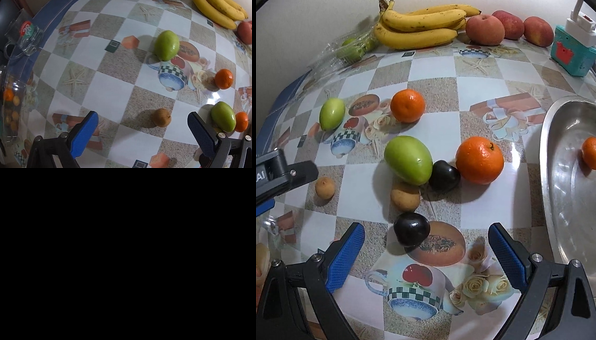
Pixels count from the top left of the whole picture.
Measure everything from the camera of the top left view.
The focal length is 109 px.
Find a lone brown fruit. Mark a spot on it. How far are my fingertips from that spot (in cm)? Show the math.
Where the fingertips would meet: pixel (142, 108), depth ≈ 13.1 cm
Lone brown fruit: pixel (162, 117), depth ≈ 13.1 cm
Forward = object depth - fingertip depth = 13.1 - 13.1 = 0.0 cm
Right of the fingertips ≈ 2.5 cm
Down from the fingertips ≈ 1.3 cm
Straight-line distance = √(forward² + right² + down²) = √(0.0² + 2.5² + 1.3²) = 2.8 cm
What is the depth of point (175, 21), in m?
0.20
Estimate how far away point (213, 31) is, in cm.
20.5
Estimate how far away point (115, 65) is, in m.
0.17
